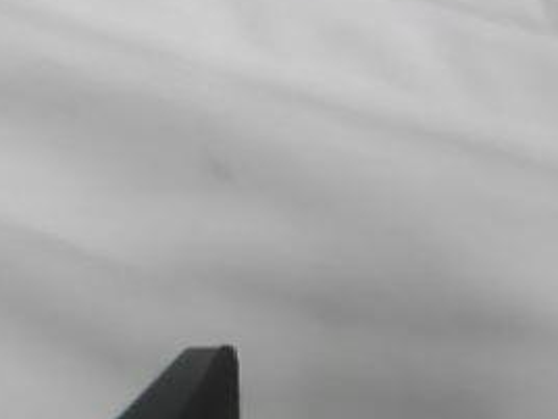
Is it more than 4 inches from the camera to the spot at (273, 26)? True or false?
true
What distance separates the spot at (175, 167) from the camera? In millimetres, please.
Its depth is about 226 millimetres.
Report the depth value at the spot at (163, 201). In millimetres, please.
It's roughly 228 millimetres from the lens.
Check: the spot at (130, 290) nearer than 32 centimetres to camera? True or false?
true
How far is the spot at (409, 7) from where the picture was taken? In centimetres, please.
21.0 centimetres.
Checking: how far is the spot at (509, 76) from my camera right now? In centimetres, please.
Roughly 20.4 centimetres from the viewpoint.
